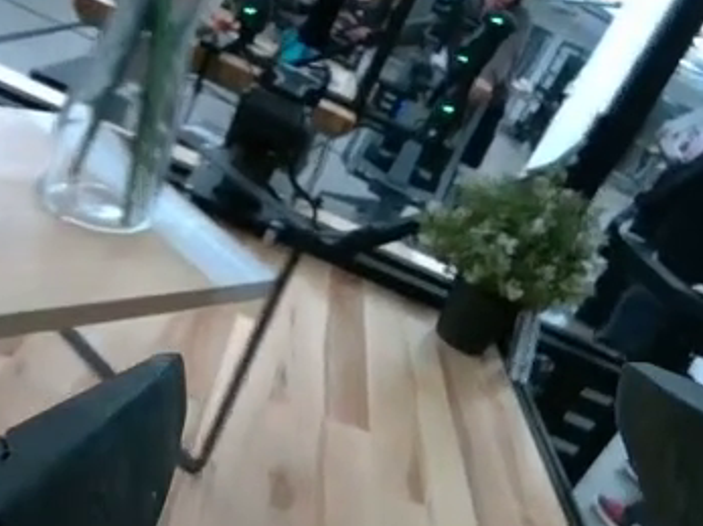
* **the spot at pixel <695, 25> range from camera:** 27 in.
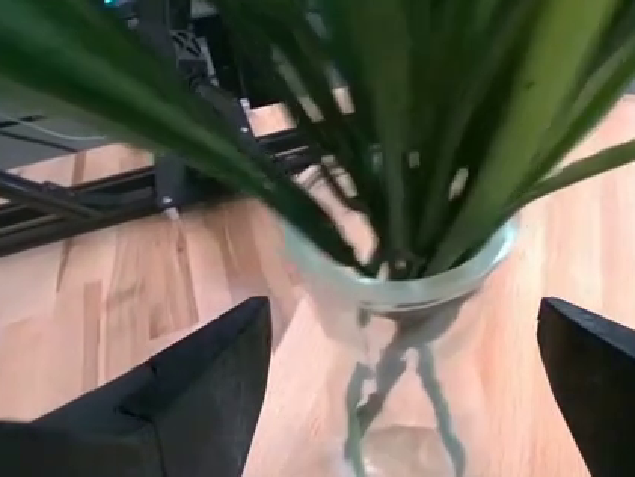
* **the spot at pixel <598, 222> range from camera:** 11 in.
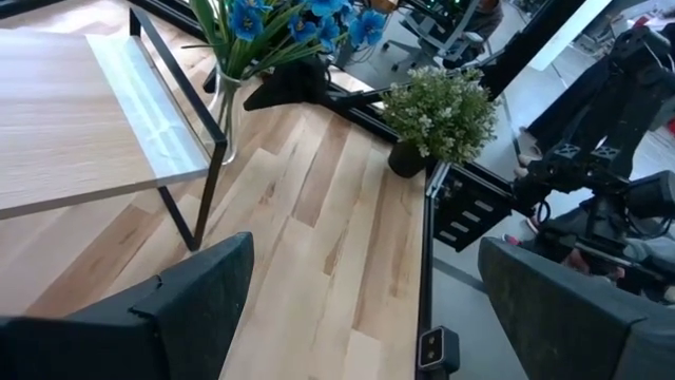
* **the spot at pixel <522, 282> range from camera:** 3 in.
